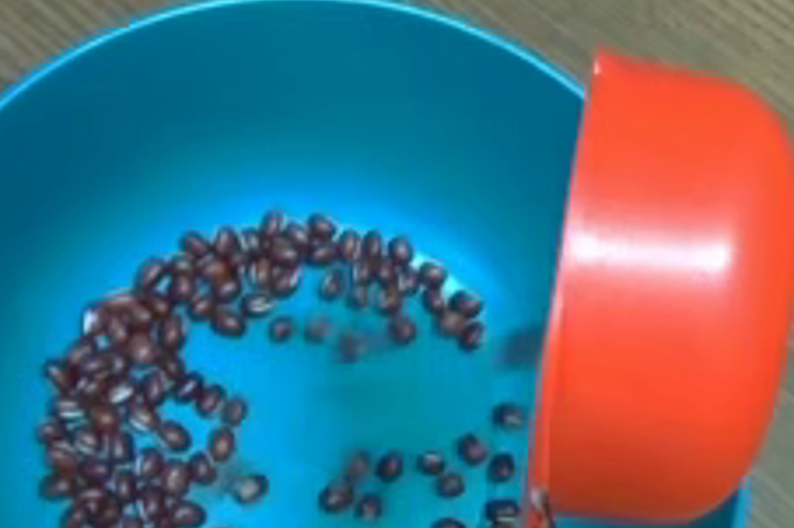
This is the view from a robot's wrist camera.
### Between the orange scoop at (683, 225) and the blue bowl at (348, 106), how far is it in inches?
6.0

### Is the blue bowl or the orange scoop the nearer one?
orange scoop

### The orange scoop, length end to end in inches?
2.1

